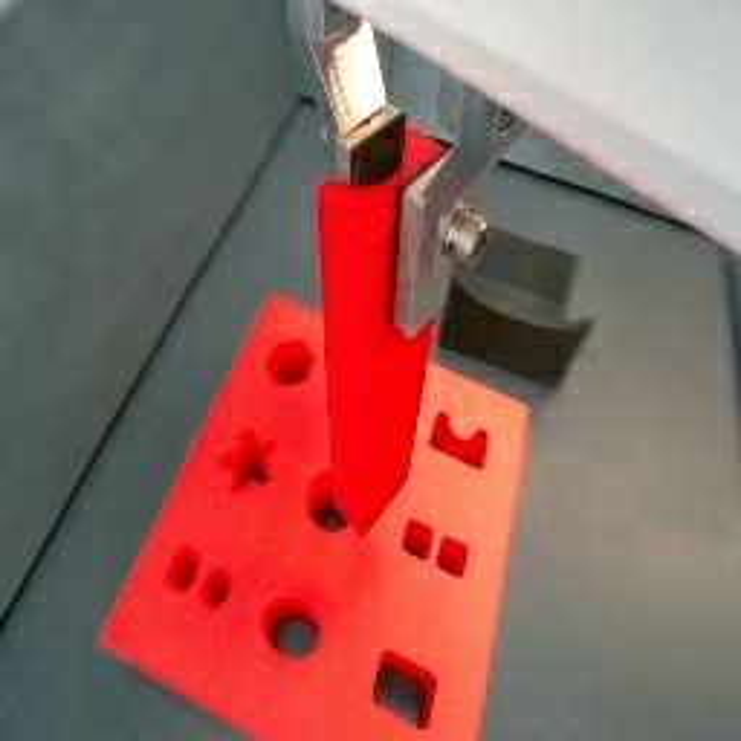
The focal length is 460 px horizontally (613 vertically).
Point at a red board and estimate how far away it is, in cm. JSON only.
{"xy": [241, 548], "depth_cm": 30.3}
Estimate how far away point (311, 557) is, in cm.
30.2
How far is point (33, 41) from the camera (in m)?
0.288
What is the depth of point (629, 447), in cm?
40.1
